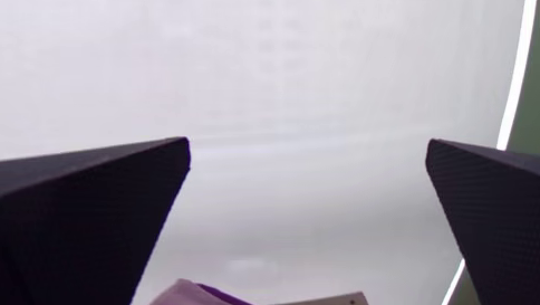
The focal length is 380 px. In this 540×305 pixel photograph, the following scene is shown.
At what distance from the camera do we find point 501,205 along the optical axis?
0.226 feet

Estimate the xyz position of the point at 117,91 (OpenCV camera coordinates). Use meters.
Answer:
(-0.180, -0.063, 0.423)

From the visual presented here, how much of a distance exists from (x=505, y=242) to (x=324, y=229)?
0.52 meters

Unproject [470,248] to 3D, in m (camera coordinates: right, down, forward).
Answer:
(0.048, 0.026, 0.084)

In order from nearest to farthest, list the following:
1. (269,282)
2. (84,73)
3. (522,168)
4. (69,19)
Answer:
(522,168)
(69,19)
(84,73)
(269,282)

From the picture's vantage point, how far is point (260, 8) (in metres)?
0.40

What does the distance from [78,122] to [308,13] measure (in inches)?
12.20

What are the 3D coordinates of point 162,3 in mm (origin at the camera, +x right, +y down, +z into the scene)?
(-119, -153, 379)

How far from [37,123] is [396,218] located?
54.2 cm

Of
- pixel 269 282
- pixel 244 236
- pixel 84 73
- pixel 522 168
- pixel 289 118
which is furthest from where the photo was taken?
pixel 269 282

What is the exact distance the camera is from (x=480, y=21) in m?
0.44

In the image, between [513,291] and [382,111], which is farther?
[382,111]

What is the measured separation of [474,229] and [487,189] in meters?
0.01

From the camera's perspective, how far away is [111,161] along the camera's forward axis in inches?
2.88

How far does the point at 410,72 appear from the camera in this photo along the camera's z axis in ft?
1.52

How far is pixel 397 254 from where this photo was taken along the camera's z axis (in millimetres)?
648

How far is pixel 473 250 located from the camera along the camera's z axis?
0.08m

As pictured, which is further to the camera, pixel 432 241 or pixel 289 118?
pixel 432 241

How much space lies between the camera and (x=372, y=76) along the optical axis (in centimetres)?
45.8

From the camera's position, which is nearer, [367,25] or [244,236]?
[367,25]

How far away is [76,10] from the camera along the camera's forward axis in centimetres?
36.9

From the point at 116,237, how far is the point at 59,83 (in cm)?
40.8

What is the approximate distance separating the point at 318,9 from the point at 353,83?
104 mm
